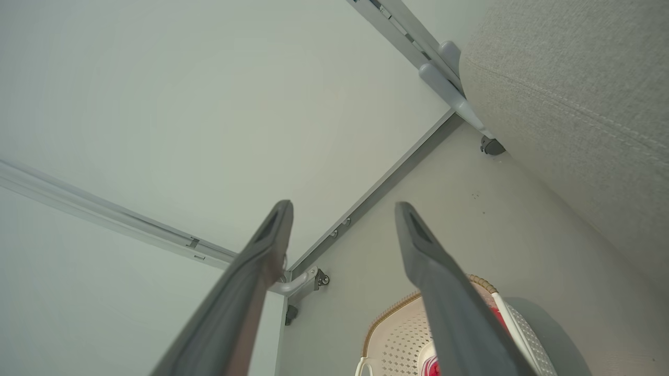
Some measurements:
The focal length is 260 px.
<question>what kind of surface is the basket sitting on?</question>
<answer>a plain, light grey floor</answer>
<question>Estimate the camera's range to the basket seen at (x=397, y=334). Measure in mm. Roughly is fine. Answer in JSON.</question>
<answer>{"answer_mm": 557}</answer>
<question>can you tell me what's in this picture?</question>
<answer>two dark gripper fingers point toward a light basket with something red in it, on a grey floor beside white panels on wheeled feet and a beige-grey fabric-like surface.</answer>
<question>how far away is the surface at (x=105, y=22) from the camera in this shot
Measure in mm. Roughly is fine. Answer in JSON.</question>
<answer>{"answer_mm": 585}</answer>
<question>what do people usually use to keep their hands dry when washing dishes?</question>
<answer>rubber gloves</answer>
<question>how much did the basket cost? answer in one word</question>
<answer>unknown</answer>
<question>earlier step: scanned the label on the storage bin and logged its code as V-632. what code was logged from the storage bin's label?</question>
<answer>the code logged from the label was V-632.</answer>
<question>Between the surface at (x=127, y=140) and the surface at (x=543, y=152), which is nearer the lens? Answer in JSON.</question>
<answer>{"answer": "surface at (x=543, y=152)"}</answer>
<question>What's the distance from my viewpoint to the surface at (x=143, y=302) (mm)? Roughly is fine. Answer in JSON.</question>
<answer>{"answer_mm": 777}</answer>
